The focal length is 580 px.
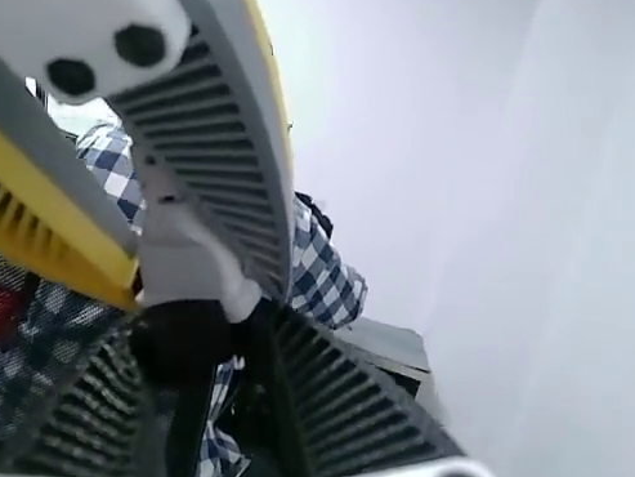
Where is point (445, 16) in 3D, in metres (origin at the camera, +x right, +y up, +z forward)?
(0.360, 0.629, 1.656)

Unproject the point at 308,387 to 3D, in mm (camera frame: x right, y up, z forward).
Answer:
(-2, -25, 98)

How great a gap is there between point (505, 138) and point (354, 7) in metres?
0.57

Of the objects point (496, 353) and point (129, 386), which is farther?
point (496, 353)

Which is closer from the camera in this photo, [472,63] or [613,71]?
[613,71]

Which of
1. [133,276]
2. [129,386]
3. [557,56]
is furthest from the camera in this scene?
[557,56]

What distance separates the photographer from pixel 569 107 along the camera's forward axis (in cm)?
130.1

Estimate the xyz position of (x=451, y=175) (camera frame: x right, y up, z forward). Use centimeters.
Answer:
(37.8, 17.7, 167.3)

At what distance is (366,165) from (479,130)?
328 millimetres

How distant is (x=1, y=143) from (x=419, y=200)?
1.61m

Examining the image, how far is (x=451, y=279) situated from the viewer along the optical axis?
1.61 m

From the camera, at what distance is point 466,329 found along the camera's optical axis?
145.9 centimetres

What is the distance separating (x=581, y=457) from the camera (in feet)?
3.32

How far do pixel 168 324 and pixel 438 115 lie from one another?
1.64 m

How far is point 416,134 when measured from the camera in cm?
167.6

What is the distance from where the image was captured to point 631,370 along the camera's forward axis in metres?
0.96

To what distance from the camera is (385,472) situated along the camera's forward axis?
0.08m

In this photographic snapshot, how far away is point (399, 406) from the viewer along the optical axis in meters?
0.09

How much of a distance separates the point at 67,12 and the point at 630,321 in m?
1.08

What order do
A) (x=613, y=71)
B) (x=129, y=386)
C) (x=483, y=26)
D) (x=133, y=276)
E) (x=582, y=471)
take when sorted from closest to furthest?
(x=129, y=386) → (x=133, y=276) → (x=582, y=471) → (x=613, y=71) → (x=483, y=26)

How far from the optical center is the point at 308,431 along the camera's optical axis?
90 millimetres

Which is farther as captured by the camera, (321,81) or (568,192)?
(321,81)

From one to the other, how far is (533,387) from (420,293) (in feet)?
1.81
